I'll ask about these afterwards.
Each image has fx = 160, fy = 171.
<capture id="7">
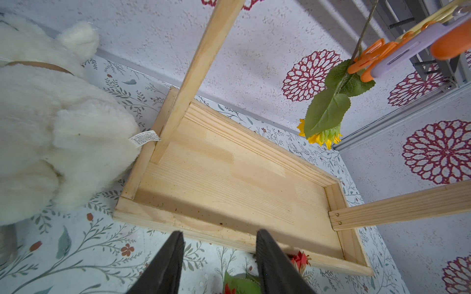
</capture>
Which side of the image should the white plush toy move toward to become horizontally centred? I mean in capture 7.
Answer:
Right
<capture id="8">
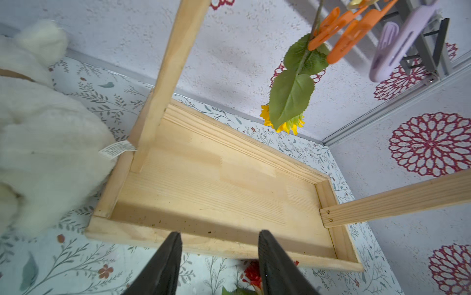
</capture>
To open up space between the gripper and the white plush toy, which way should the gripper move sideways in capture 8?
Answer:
Right
